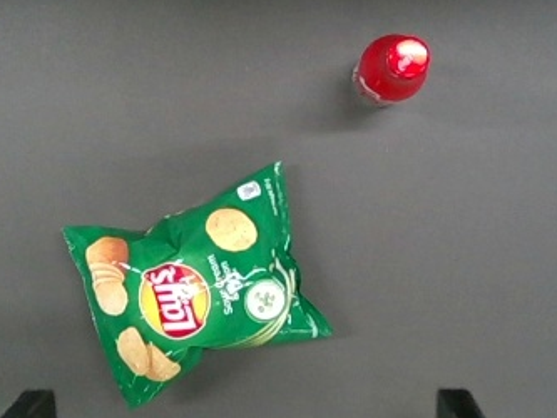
The spot at (148, 114) is at a depth of 0.587 m.
The segment joining the spot at (126, 251) and the spot at (261, 129) has a length of 0.157 m.
The spot at (74, 323) is at a depth of 0.611 m.
The Euclidean distance from the spot at (148, 114) to the spot at (74, 323) measures 0.202 m.
The z-distance from the camera to the spot at (281, 181) is 0.558 m.
The spot at (208, 290) and the spot at (281, 181) are 0.110 m apart.
The spot at (126, 251) sits 0.553 m from the camera.
